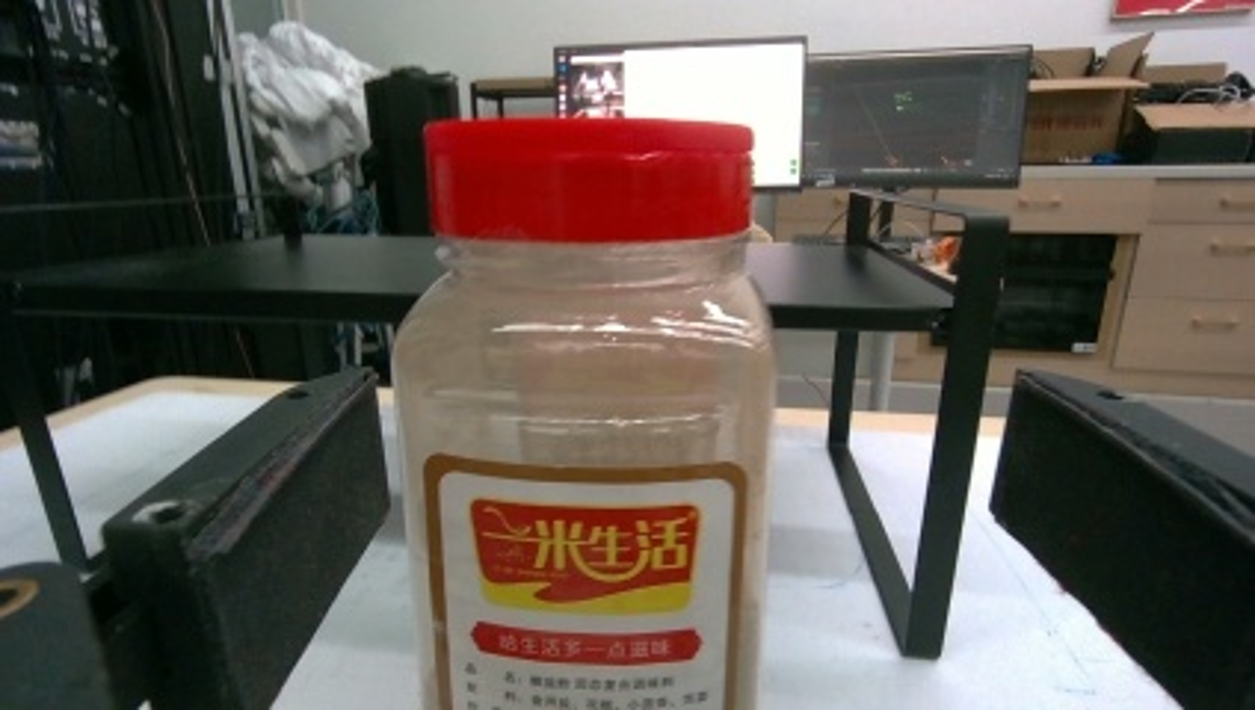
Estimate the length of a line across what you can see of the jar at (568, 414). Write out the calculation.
Physical size ≈ 6.5 cm
Endpoints: (398, 414), (771, 414)
Size in the image = 771 - 398 = 373 px
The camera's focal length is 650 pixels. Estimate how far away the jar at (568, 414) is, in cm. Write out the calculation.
Depth = focal length * physical size / size in the image = 650 * 6.5 / 373 = 11.3 cm
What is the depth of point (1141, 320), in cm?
227.5
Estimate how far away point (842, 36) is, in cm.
266.9
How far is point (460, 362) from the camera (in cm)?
10.5
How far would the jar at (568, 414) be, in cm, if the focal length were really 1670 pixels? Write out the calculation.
Depth = focal length * physical size / size in the image = 1670 * 6.5 / 373 = 29.1 cm
